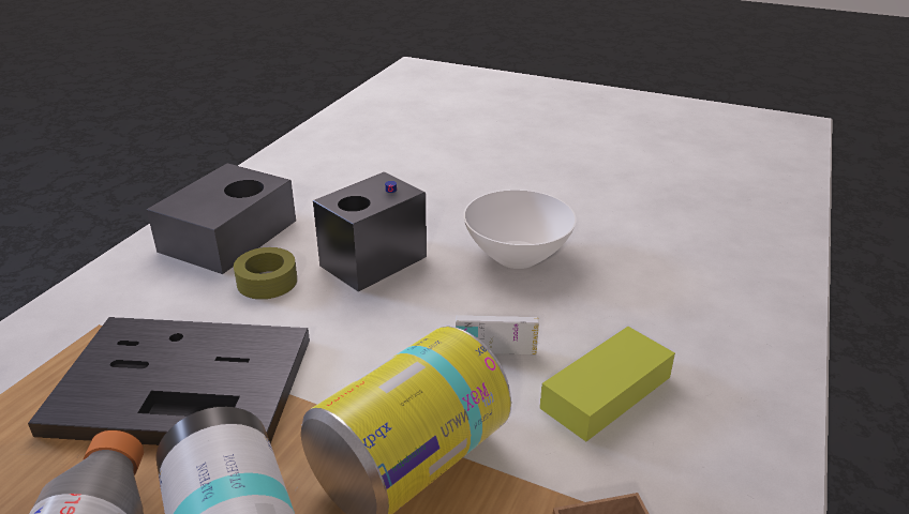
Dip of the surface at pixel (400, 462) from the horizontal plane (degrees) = 62
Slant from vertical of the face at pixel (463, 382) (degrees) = 52
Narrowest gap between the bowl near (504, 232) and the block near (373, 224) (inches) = 1.3
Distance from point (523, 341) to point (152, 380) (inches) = 10.2
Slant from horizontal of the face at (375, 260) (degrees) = 90
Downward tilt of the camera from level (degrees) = 33
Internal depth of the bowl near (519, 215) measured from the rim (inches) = 1.5
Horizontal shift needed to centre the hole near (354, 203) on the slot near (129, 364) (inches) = 7.9
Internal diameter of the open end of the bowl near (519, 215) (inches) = 3.7
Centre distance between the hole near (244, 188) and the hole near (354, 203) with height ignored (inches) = 5.0
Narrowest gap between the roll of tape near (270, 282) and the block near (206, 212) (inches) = 0.6
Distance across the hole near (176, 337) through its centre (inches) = 0.4
